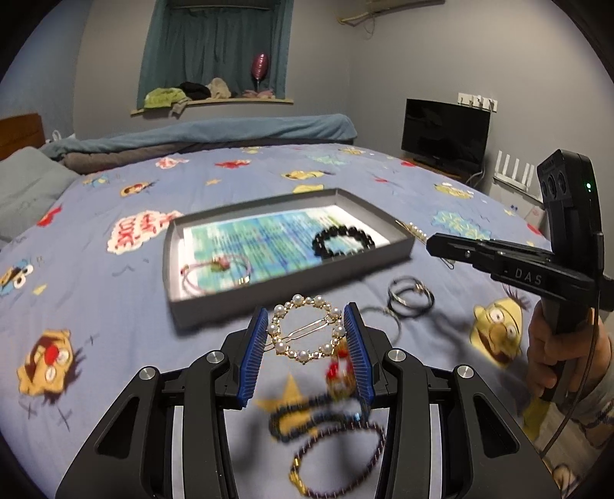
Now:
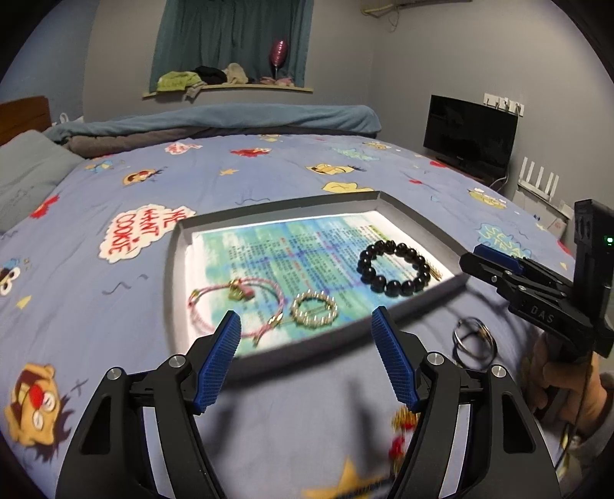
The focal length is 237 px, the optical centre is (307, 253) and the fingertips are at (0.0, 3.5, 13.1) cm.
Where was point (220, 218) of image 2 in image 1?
[205, 216]
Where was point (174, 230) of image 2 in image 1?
[169, 227]
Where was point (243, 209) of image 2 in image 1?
[224, 208]
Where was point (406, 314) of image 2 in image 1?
[348, 275]
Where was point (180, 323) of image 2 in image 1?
[175, 289]
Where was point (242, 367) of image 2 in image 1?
[216, 313]
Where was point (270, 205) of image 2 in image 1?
[245, 204]
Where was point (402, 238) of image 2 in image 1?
[354, 223]
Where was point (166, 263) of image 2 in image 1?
[163, 250]
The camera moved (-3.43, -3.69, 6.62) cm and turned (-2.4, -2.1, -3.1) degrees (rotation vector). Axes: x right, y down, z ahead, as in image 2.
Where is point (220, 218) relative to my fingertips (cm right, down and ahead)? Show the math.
In image 1: (205, 216)
Lens distortion: too large to triangulate
Depth ≈ 26.8 cm
Right of the camera ≈ -10.5 cm
Down from the camera ≈ -4.2 cm
Offset = (right, down, depth) − fingertips = (-10.5, -4.2, 26.8) − (0.0, 3.5, 13.1) = (-10.5, -7.7, 13.7) cm
Would the fingertips close on that exact spot? no
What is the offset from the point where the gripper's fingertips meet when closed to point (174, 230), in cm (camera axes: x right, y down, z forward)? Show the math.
In image 1: (169, 227)
Lens distortion: too large to triangulate
Depth ≈ 22.9 cm
Right of the camera ≈ -14.5 cm
Down from the camera ≈ -2.5 cm
Offset = (right, down, depth) − fingertips = (-14.5, -2.5, 22.9) − (0.0, 3.5, 13.1) = (-14.5, -6.0, 9.8) cm
Would the fingertips close on that exact spot? no
